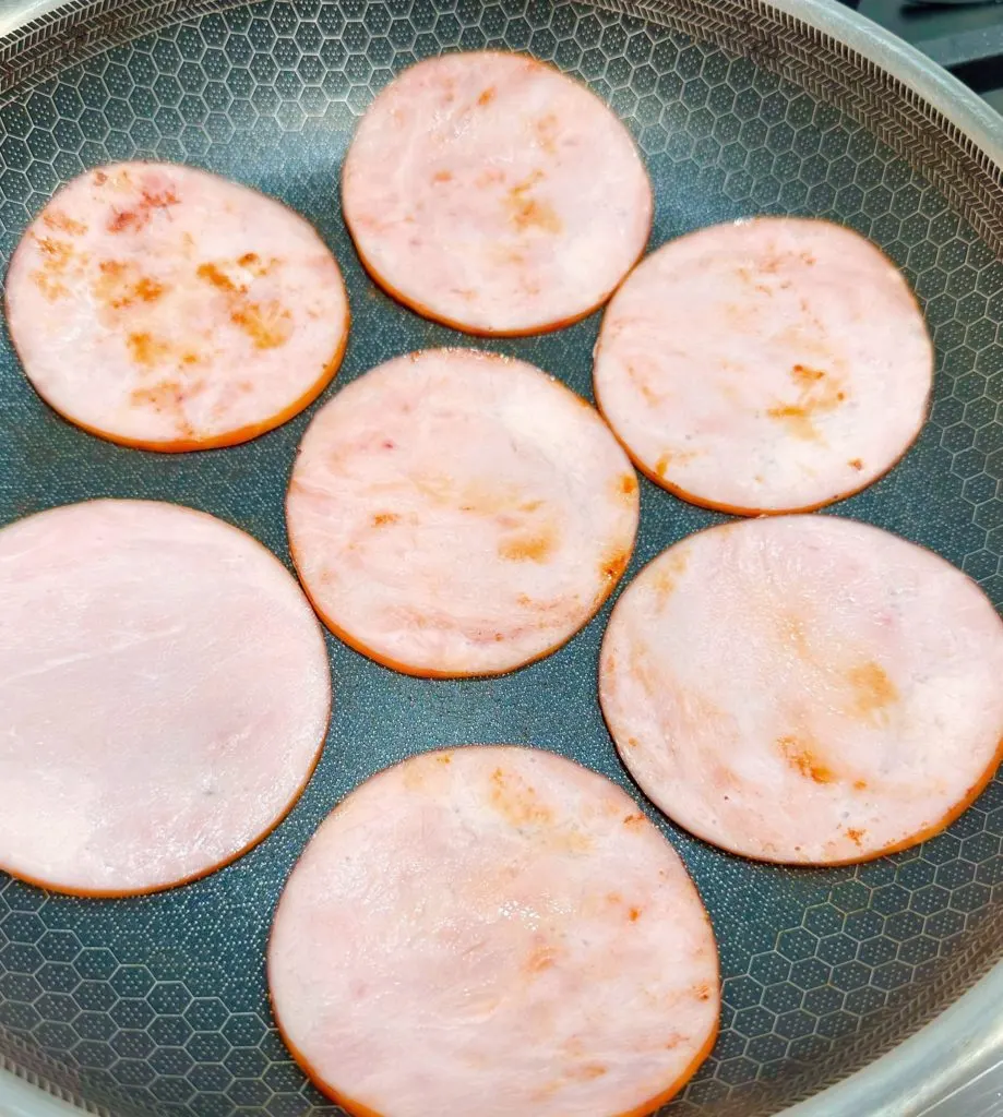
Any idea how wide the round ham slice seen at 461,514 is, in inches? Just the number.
3.1
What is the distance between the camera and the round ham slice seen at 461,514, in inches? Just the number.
14.0
